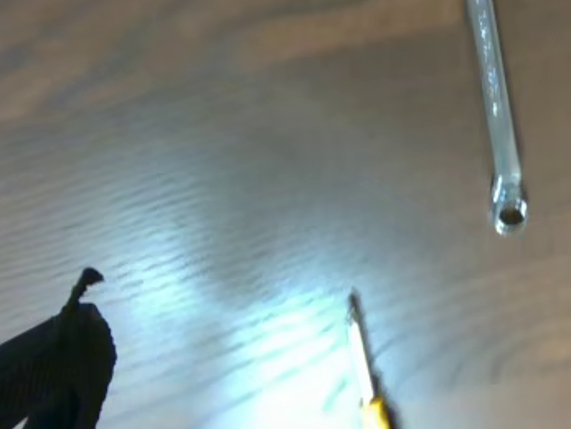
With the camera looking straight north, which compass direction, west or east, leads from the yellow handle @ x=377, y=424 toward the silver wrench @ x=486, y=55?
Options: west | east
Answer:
east
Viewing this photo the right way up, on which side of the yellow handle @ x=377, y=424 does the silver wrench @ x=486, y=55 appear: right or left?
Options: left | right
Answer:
right
